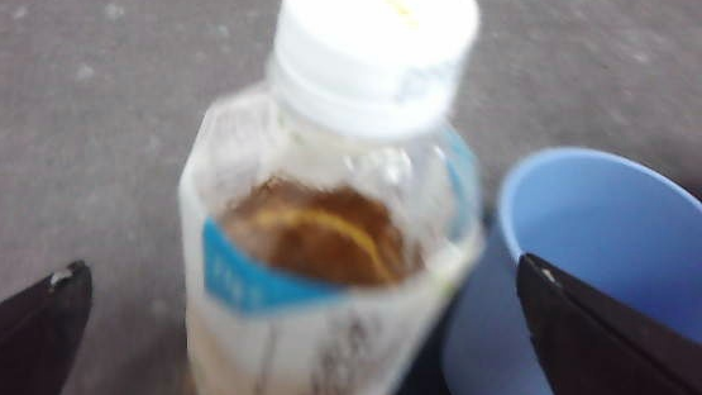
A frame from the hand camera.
<question>Report the distance the blue cup located at 593,212 lies ahead of the fingertips along the gripper's heading. I need it in millimeters. No need to be exact.</question>
<answer>In the pointing direction, the distance still to close between the jaws and the blue cup located at 593,212 is 97 millimetres.</answer>
<question>gripper has to go right for the blue cup located at 593,212? Yes or no?</question>
<answer>yes</answer>
<question>lateral/vertical alignment correction for the bottle located at 329,201
I need it in millimeters. No need to be exact.</question>
<answer>Centering the claw on the bottle located at 329,201 means moving it 3 millimetres right and 23 millimetres up.</answer>
<question>What distance is the bottle located at 329,201 from the camera at? I need it in millimeters. No need to be exact.</question>
<answer>From where the picture was taken, the bottle located at 329,201 is about 104 millimetres away.</answer>
